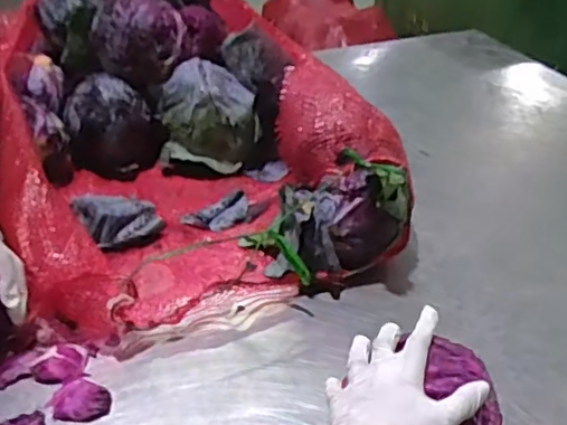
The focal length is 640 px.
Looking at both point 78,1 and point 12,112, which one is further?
point 78,1

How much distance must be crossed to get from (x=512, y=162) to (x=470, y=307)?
396 mm

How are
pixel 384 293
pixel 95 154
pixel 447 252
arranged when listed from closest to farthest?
pixel 384 293 → pixel 447 252 → pixel 95 154

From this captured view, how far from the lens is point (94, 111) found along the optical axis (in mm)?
987

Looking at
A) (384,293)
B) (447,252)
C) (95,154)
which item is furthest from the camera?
(95,154)

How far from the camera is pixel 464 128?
115.7cm

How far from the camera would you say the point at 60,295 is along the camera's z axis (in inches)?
29.38

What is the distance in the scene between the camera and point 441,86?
1.31 metres

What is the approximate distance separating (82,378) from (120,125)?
443 mm

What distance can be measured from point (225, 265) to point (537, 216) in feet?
1.60

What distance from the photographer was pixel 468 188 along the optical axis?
1014 mm

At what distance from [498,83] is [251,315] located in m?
0.83

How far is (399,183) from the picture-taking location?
0.77m

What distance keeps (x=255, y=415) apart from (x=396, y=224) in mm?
306

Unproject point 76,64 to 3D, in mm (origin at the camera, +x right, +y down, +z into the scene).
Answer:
(-323, -229, 1085)

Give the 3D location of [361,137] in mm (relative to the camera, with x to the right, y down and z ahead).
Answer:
(99, -91, 802)

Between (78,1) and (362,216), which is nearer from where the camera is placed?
(362,216)

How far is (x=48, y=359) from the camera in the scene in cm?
69.5

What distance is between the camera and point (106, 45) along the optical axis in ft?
3.27

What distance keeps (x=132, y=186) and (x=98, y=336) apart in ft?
1.11

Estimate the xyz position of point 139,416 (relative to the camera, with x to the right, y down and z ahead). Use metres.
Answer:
(-0.145, 0.208, 0.645)

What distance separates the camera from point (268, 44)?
1095 millimetres

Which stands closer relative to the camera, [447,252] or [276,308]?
[276,308]
